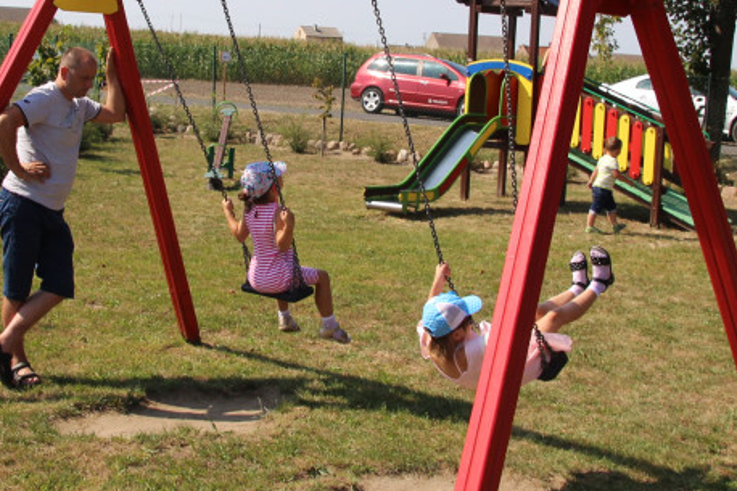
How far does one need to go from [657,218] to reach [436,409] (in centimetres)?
821

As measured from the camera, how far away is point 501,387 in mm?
3520

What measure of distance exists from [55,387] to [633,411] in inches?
126

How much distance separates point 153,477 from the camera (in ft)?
15.9

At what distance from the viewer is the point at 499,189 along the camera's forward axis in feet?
51.1

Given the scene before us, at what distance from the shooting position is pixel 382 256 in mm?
10390

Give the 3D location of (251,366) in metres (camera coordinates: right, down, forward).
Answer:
(-0.72, 0.73, 6.59)

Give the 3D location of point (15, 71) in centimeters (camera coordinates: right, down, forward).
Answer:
(-200, -98, 589)

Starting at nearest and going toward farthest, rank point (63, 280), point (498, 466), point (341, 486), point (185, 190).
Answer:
point (498, 466), point (341, 486), point (63, 280), point (185, 190)

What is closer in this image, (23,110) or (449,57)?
(23,110)

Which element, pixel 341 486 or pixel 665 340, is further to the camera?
pixel 665 340

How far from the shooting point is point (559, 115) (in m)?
3.70

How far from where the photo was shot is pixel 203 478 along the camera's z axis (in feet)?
16.0

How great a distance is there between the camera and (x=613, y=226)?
1303cm

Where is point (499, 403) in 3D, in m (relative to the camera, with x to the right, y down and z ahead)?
(0.41, 0.49, 3.50)

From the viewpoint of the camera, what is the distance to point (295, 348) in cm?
705

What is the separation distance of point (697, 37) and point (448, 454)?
1537 cm

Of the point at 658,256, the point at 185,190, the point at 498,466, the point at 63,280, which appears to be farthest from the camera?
the point at 185,190

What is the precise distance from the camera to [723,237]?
454 cm

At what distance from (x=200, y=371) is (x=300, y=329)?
1.26 metres

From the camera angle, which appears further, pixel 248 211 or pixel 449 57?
pixel 449 57

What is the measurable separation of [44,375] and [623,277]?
19.0 feet

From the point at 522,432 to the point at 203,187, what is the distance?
9.46m
